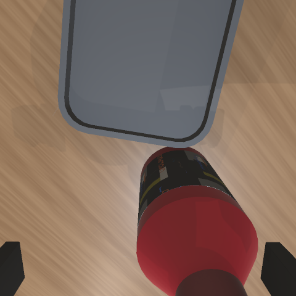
- wrist camera vertical offset from the gripper's centerline to the bottle
- up: 6 mm
- wrist camera vertical offset from the gripper's centerline to the tray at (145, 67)
- up: 85 mm
- How much lateral travel brings the tool tip in line with the bottle?
- right: 23 mm
